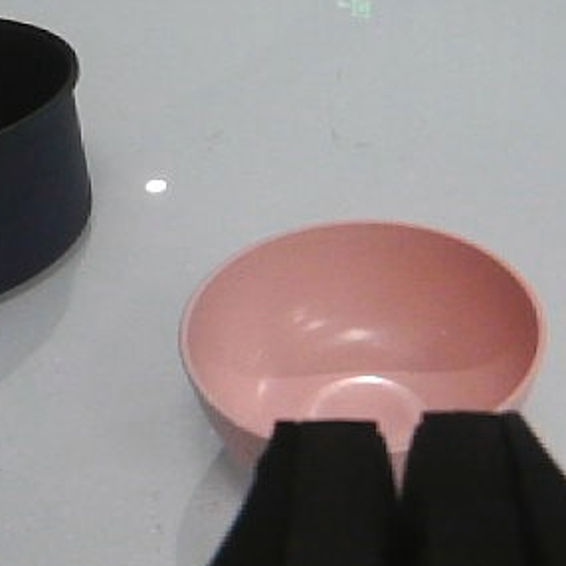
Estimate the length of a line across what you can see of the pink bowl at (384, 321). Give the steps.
True span: about 13.3 cm
Edge pixels: (180, 347), (543, 337)
Span in pixels = sqrt((543 - 180)^2 + (347 - 337)^2) = 363 px
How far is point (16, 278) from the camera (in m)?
0.47
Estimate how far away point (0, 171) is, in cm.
43.2
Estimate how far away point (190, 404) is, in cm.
40.8
